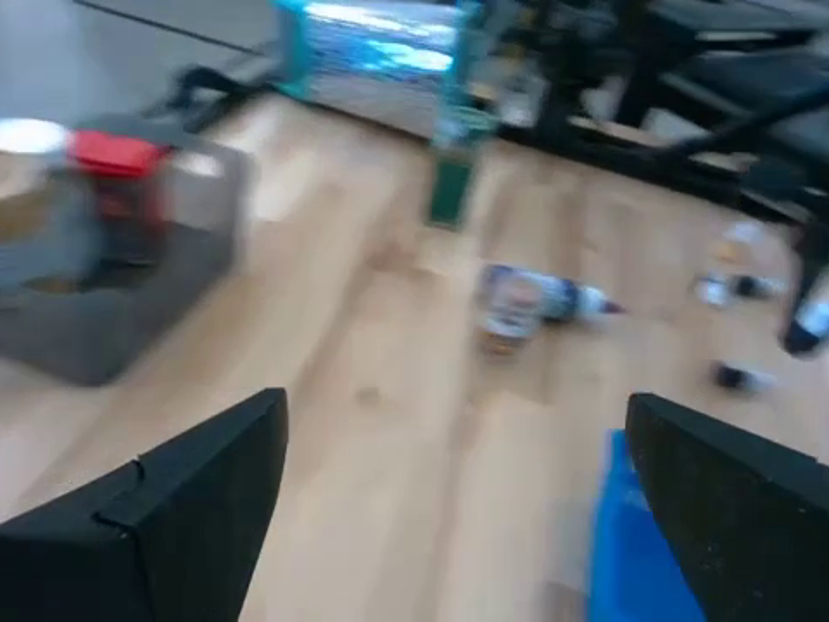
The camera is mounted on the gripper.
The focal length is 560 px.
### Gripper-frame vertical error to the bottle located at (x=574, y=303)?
7.5cm down

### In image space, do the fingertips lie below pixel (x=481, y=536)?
no

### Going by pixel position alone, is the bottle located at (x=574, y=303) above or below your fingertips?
above

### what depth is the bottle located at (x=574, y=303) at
41.0cm

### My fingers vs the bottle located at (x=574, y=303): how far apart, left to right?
11.0cm to the right

